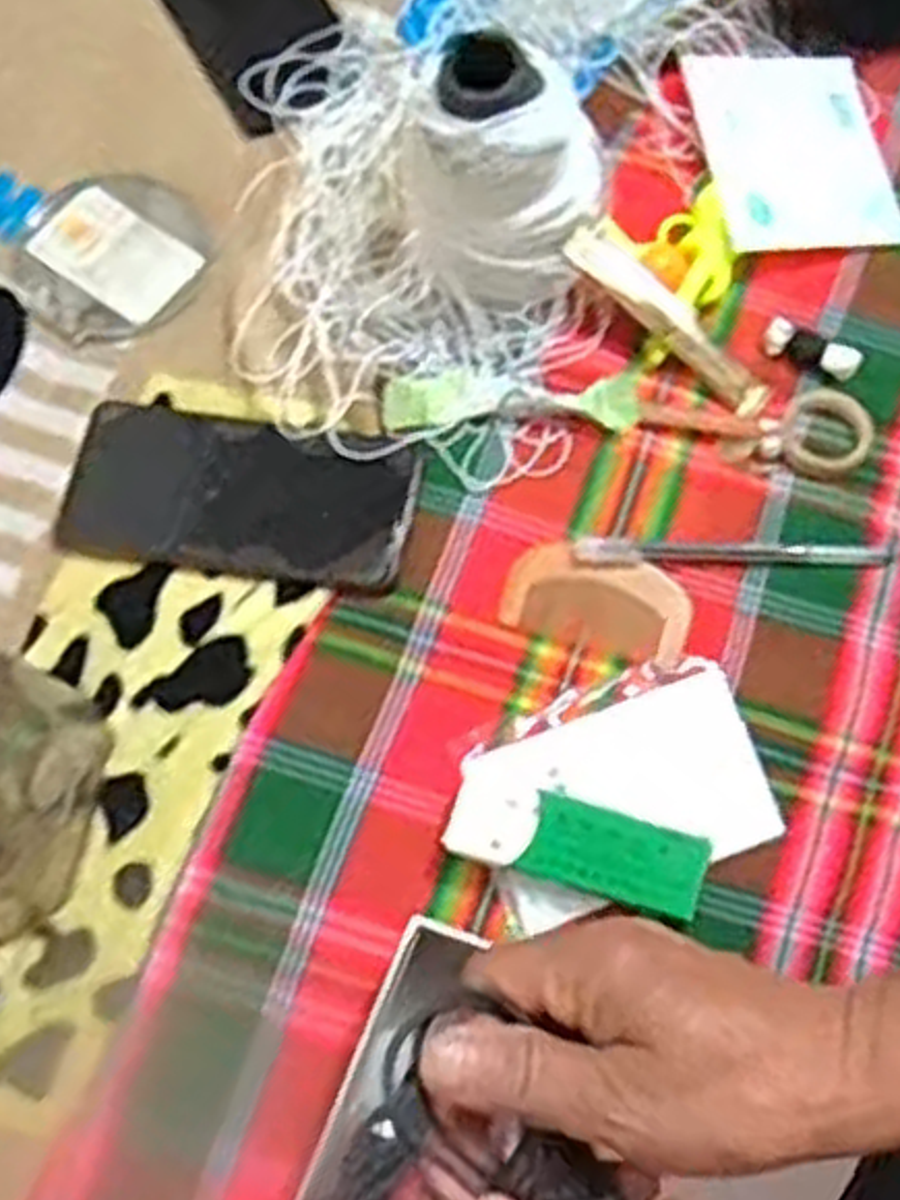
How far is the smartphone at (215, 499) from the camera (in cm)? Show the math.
Edge pixels: (72, 469), (404, 536)
Real size across the line of sight ≈ 16.0 cm
Size in pixels = sqrt((404 - 72)^2 + (536 - 469)^2) = 339 px
Focal length ≈ 1330 px
Distance = focal length * real size / size in pixels = 1330 * 16.0 / 339 = 62.8 cm
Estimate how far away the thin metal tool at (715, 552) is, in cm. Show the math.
Edge pixels: (574, 552), (895, 558)
Real size across the line of sight ≈ 15.1 cm
Size in pixels = sqrt((895 - 574)^2 + (558 - 552)^2) = 321 px
Distance = focal length * real size / size in pixels = 1330 * 15.1 / 321 = 62.6 cm
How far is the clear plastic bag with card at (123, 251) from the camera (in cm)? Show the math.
Edge pixels: (15, 260), (209, 260)
Real size across the line of sight ≈ 9.9 cm
Size in pixels = 209 - 15 = 194 px
Distance = focal length * real size / size in pixels = 1330 * 9.9 / 194 = 67.9 cm
